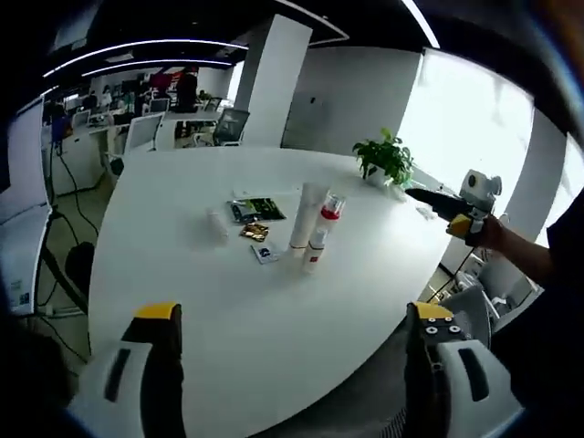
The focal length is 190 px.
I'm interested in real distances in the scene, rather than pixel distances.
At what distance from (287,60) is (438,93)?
2.232 meters

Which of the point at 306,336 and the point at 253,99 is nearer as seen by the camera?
the point at 306,336

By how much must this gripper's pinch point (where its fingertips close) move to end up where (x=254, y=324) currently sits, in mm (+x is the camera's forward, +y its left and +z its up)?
(165, 68, -130)

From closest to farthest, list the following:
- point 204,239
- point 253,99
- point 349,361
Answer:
point 349,361 → point 204,239 → point 253,99

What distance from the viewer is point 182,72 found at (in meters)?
2.802

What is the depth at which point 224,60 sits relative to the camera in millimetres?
4591

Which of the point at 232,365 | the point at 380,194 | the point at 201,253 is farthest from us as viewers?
the point at 380,194

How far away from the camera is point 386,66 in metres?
1.950

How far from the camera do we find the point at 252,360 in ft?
0.763

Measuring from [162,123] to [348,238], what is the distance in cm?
224.5

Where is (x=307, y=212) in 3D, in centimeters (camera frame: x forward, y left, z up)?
(38.4, -2.5, 1.4)

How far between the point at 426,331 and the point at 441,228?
3.861 ft

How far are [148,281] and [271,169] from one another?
29.11 inches

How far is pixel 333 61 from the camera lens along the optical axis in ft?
8.592

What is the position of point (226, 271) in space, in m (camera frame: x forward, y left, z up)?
(0.367, 0.141, -0.108)

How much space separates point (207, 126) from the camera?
8.873 ft

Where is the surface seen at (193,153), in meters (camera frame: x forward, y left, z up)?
(0.861, 0.529, 0.339)

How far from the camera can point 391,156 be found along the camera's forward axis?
975 millimetres

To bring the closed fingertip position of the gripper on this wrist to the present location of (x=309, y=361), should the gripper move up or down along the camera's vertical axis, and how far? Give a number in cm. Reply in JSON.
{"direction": "down", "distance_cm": 18.4}

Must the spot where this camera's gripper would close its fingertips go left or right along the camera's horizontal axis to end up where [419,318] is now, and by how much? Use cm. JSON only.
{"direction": "right", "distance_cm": 7.0}

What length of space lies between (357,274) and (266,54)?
9.941 ft

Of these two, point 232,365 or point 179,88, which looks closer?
point 232,365

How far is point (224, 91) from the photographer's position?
215.29 inches

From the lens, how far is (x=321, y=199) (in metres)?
0.380

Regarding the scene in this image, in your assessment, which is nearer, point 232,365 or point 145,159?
point 232,365

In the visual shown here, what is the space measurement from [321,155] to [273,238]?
1.117m

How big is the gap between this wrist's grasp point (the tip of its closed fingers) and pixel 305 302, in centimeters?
25.7
